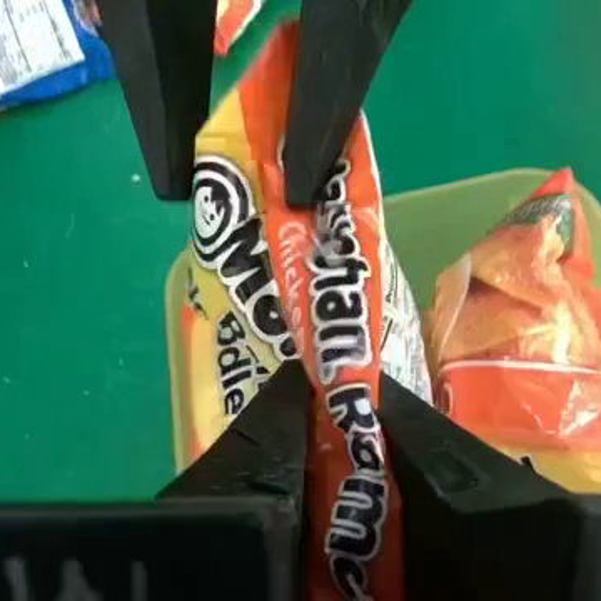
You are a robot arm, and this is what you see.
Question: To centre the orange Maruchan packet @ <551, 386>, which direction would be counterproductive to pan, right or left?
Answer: left

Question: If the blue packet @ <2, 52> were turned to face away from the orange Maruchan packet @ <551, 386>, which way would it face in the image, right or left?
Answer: left

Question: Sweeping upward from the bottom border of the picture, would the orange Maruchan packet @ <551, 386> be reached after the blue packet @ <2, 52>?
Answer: no

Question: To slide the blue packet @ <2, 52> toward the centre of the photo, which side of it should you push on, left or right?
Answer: left

